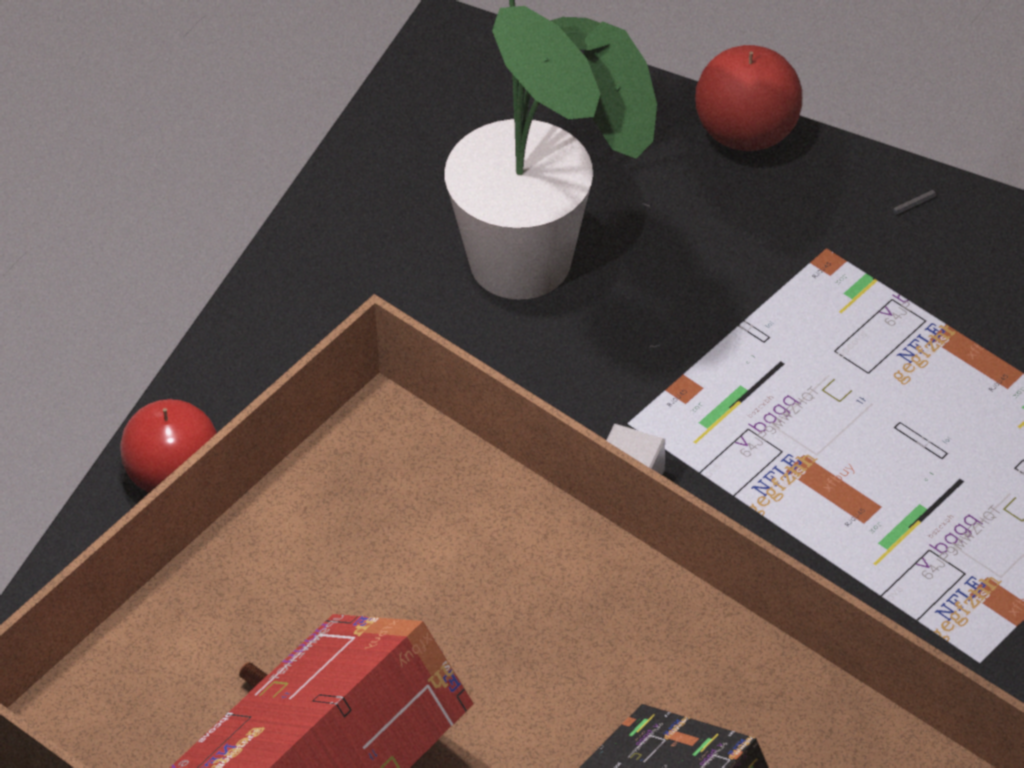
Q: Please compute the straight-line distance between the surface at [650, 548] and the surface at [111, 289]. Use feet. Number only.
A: 4.1
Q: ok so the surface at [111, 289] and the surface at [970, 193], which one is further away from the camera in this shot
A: surface at [111, 289]
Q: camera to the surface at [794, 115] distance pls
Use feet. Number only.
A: 9.0
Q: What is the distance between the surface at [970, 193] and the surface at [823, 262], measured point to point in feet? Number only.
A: 0.4
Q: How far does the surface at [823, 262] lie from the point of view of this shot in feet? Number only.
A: 8.9
